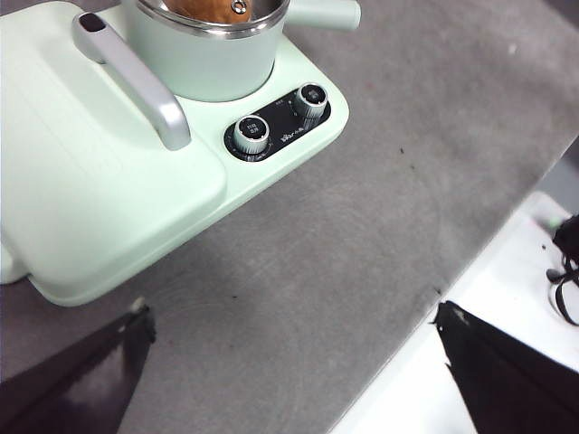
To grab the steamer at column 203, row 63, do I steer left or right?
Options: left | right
left

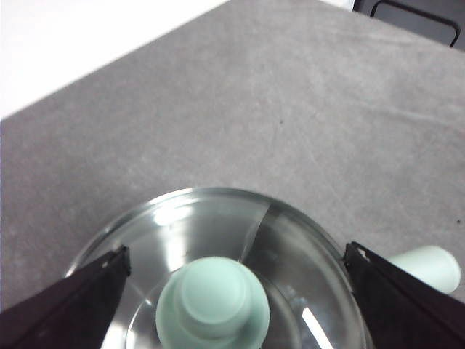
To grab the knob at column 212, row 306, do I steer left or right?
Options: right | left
left

